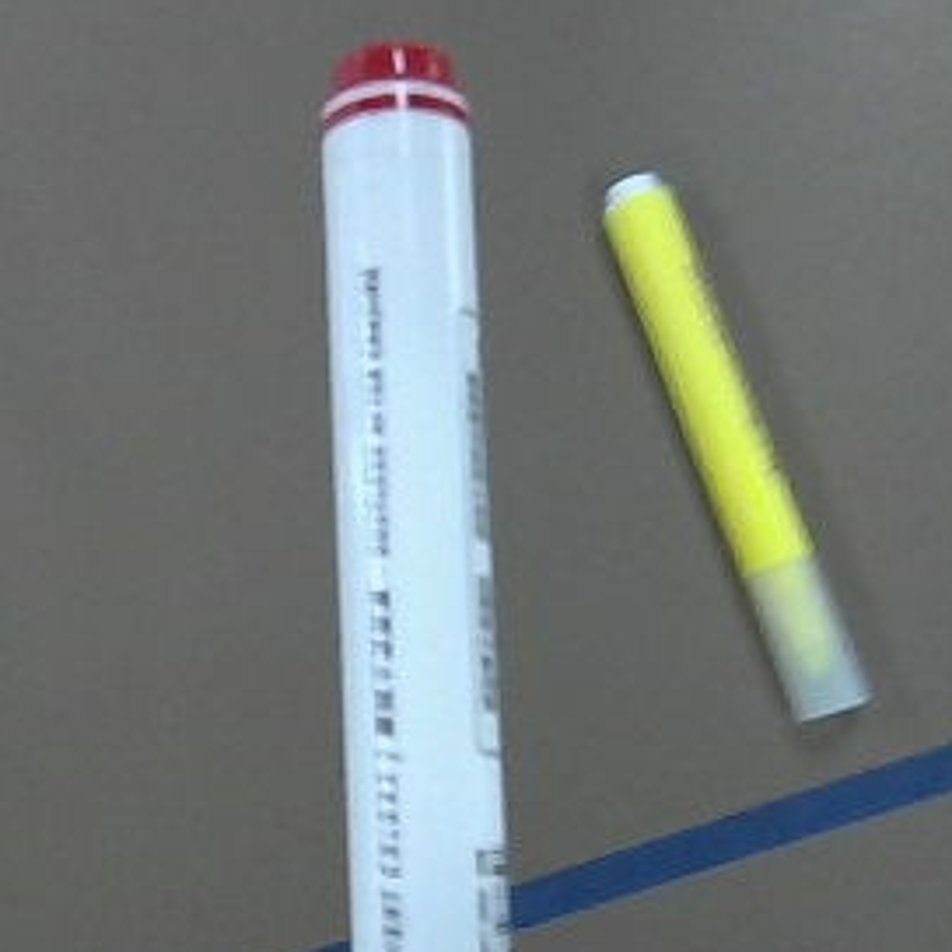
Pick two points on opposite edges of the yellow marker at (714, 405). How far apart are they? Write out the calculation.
Physical size ~ 13.3 cm
Edges: (625, 178), (836, 712)
Size in the image = sqrt((836 - 625)**2 + (712 - 178)**2) = 574 px
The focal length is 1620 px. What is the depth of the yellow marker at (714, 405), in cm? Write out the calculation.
Distance from the camera = focal length * physical size / size in the image = 1620 * 13.3 / 574 = 37.5 cm
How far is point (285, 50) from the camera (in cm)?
40.7
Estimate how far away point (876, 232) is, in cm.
37.8
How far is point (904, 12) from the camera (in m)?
0.384
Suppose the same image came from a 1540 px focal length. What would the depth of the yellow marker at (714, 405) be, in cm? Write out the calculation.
Distance from the camera = focal length * physical size / size in the image = 1540 * 13.3 / 574 = 35.7 cm
